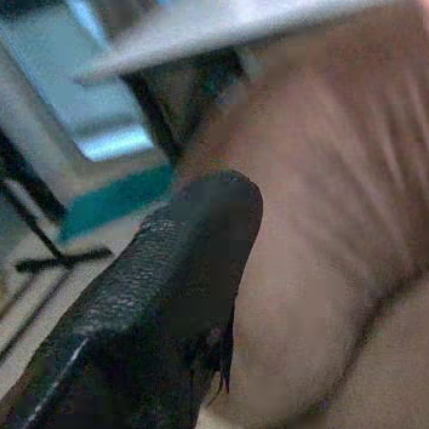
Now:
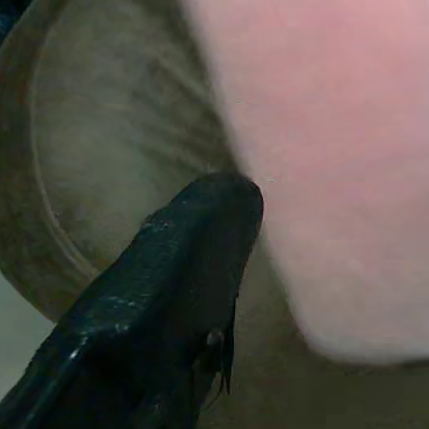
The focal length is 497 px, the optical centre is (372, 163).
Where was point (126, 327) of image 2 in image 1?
on the gripper
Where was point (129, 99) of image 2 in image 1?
[305, 183]
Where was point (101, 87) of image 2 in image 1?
[285, 167]
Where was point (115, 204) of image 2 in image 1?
[267, 283]
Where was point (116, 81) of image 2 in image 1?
[299, 164]
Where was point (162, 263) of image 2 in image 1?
on the gripper
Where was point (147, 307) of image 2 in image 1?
on the gripper
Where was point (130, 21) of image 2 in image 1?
[325, 110]
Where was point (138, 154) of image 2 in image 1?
[299, 237]
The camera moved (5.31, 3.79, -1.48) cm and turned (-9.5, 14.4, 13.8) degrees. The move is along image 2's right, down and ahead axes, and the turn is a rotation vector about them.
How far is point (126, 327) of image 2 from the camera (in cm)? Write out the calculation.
Match in image 1: it moves with the camera, so can't triangulate
Depth ≈ 5.7 cm
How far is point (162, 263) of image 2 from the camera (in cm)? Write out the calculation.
Match in image 1: it moves with the camera, so can't triangulate
Depth ≈ 6.5 cm
